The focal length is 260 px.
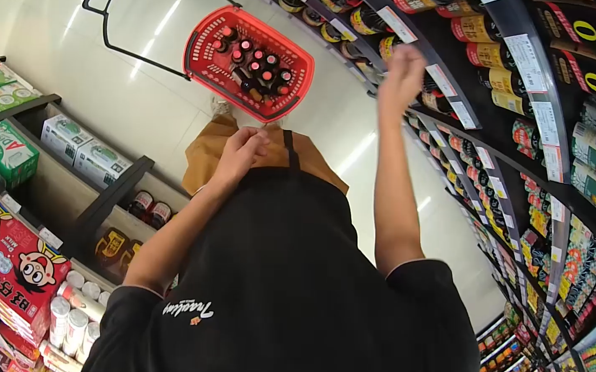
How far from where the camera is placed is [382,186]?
0.44 meters

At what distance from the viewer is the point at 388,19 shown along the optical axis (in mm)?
439

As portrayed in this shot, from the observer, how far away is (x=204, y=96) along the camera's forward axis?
3.767ft

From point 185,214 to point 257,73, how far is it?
2.748 feet

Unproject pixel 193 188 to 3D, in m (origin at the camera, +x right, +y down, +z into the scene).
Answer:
(-0.232, 0.004, 0.546)

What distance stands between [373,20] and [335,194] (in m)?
0.46

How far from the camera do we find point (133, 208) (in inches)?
40.93

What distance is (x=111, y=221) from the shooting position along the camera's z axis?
835 mm

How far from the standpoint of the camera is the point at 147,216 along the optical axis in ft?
3.55

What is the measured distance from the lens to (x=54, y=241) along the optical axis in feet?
1.68

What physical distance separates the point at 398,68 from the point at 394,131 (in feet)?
0.35

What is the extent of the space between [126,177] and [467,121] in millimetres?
1280

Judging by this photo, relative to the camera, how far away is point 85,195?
752mm

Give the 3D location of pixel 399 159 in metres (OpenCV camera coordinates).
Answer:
(0.175, -0.045, 0.421)

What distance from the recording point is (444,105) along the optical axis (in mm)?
683

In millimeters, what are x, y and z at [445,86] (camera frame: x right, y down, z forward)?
(351, -230, 499)

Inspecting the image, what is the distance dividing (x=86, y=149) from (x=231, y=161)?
101.1cm

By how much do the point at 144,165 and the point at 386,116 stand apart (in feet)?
3.86
